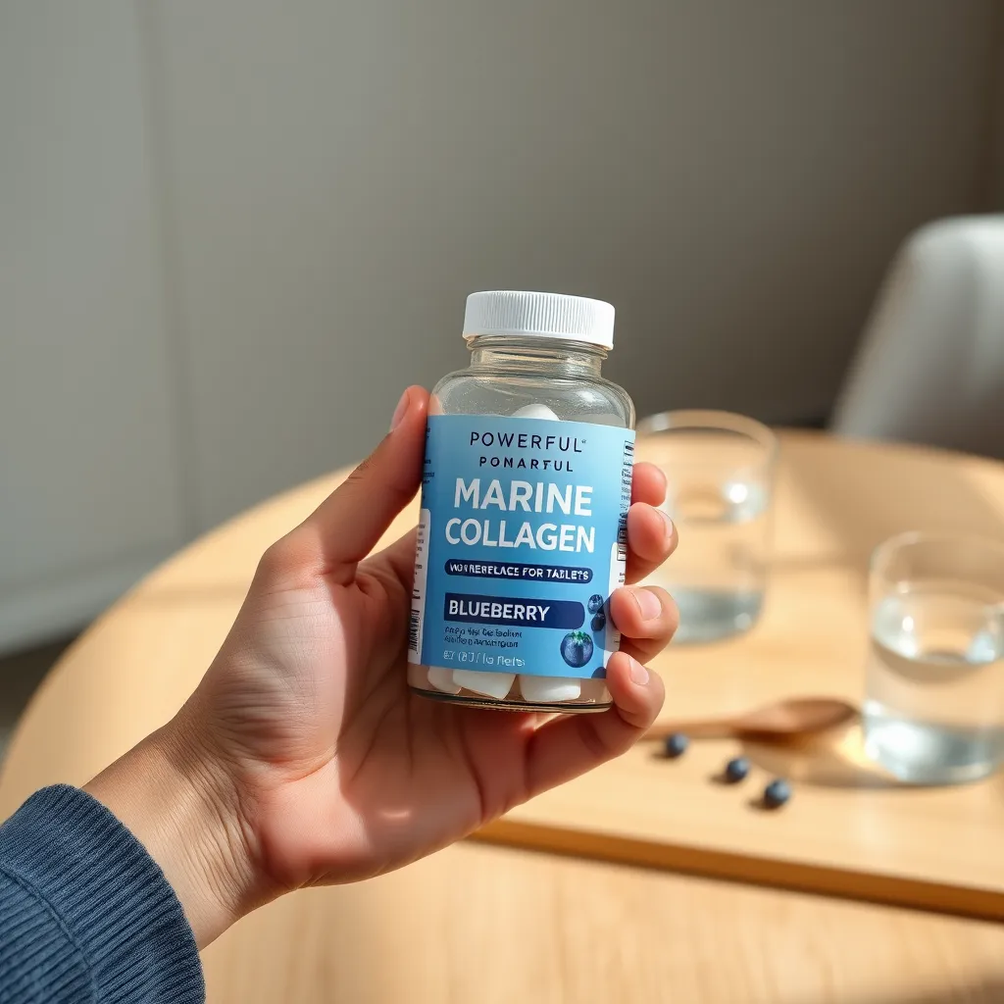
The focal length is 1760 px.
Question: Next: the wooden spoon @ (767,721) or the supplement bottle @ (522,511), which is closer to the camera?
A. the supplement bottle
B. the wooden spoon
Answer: A

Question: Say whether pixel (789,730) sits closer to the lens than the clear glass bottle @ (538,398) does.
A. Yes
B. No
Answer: B

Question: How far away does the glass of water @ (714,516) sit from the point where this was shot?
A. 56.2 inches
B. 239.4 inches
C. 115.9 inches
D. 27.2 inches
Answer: D

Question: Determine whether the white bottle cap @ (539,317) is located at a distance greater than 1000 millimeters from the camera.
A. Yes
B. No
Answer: B

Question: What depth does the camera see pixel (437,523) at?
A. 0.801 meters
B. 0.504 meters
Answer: B

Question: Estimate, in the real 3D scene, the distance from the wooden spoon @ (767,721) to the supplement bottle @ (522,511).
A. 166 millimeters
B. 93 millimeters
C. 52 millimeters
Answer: A

